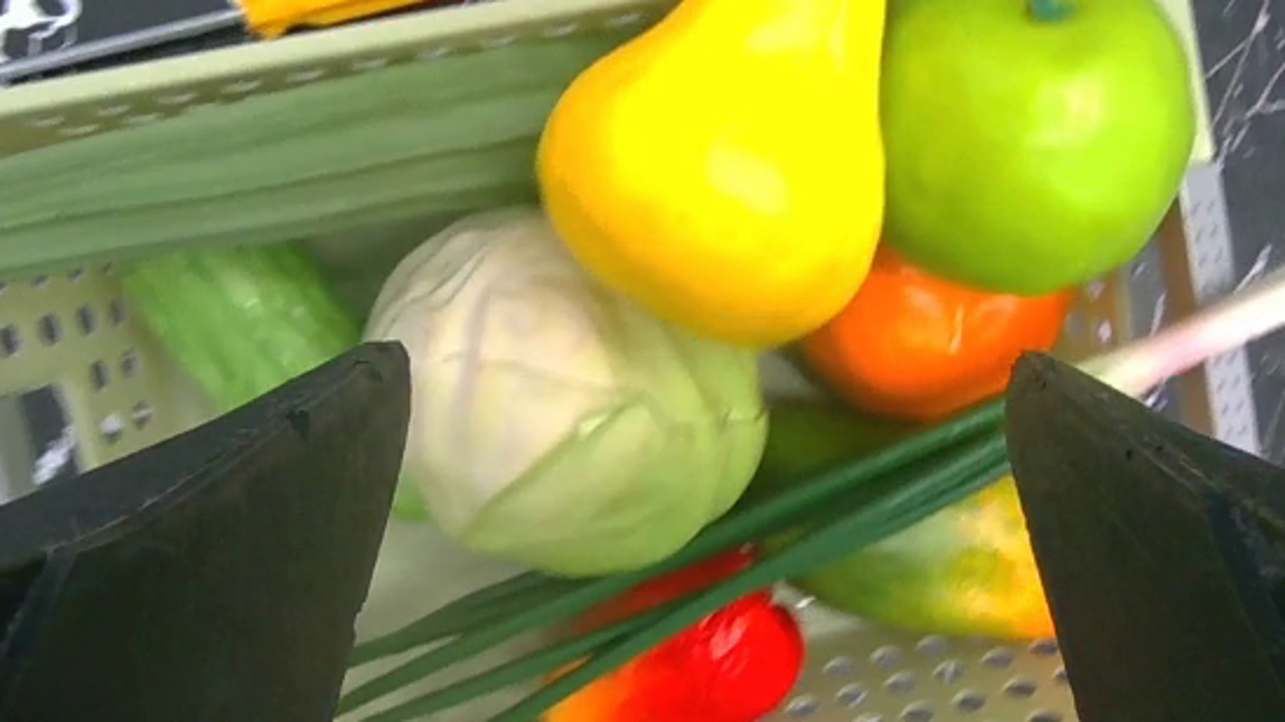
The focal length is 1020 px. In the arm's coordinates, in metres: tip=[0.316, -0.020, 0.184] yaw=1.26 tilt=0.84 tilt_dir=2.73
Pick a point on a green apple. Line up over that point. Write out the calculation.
Green apple: at (1037, 69)
Spot straight below the gripper: (678, 335)
Offset right in the picture: about 0.072 m
Offset up in the picture: about 0.051 m
Picture right, in the arm's axes = (cos(yaw), sin(yaw)) = (cos(1.26), sin(1.26)) = (0.306, 0.952)
Picture up, in the arm's axes = (-sin(yaw), cos(yaw)) = (-0.952, 0.306)
Move = offset right * picture right + offset up * picture up = 0.072 * (0.306, 0.952) + 0.051 * (-0.952, 0.306) = (-0.027, 0.084) m
New position = tip + move = (0.316, -0.020) + (-0.027, 0.084) = (0.289, 0.064) m
Length of the move = sqrt((-0.027)^2 + 0.084^2) = 0.088 m
Lined up to begin with (within 0.02 m)? 0.088 >= 0.02, so no
